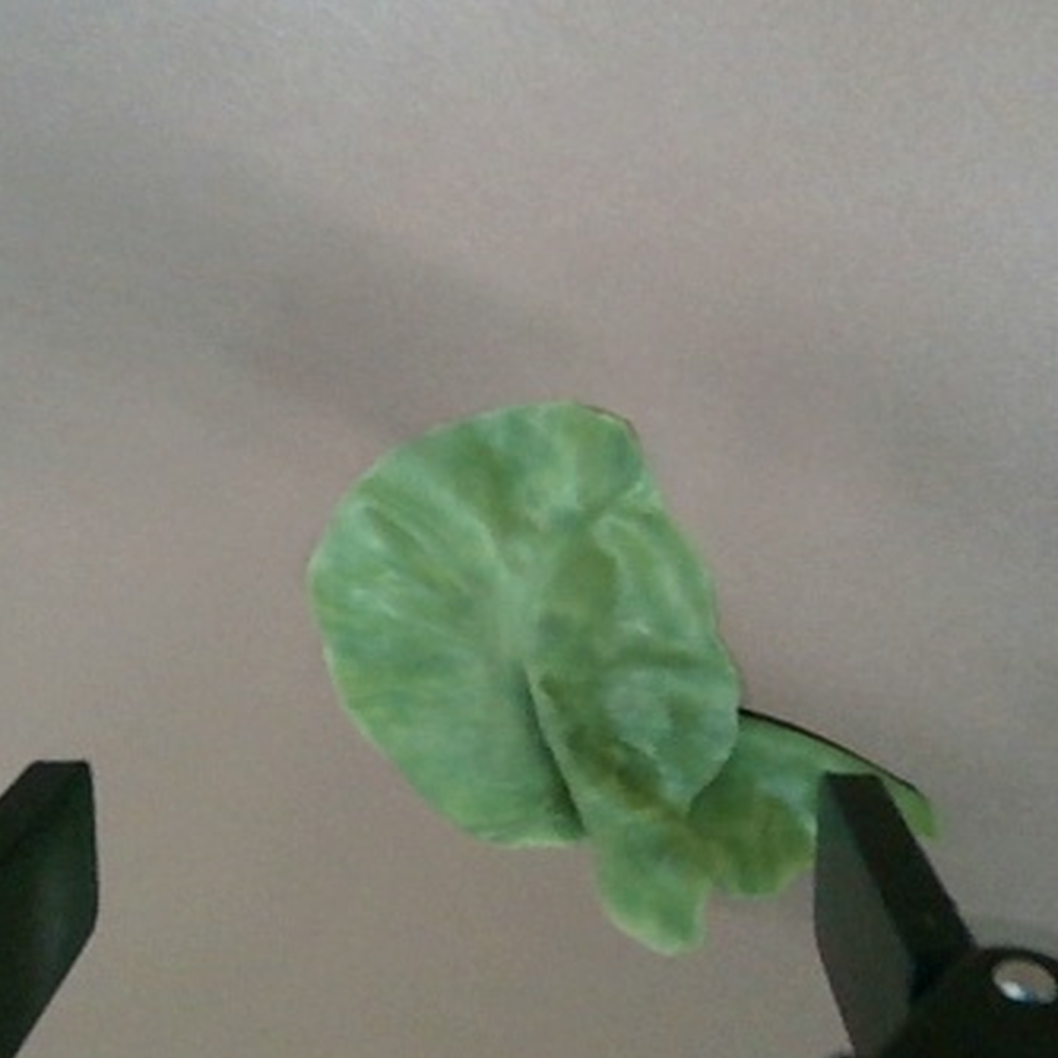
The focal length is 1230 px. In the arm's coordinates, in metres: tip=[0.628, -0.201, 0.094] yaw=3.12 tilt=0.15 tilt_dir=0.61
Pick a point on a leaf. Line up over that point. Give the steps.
Leaf: pixel (514, 606)
Where the gripper would land: (542, 581)
Offset right in the image ≈ -0.006 m
Offset up in the image ≈ -0.005 m
Image right, in the arm's axes = (cos(yaw), sin(yaw)) = (cos(3.12), sin(3.12)) = (-1.000, 0.022)
Image up, in the arm's axes = (-sin(yaw), cos(yaw)) = (-0.022, -1.000)
Move = offset right · image right + offset up · image up = -0.006 · (-1.000, 0.022) + (-0.005) · (-0.022, -1.000) = (0.006, 0.005) m
Target = tip + move = (0.628, -0.201) + (0.006, 0.005) = (0.634, -0.196) m
Distance to move = √(0.006² + 0.005²) = 0.008 m
Lined up to begin with (within 0.02 m)? 0.008 < 0.02, so yes
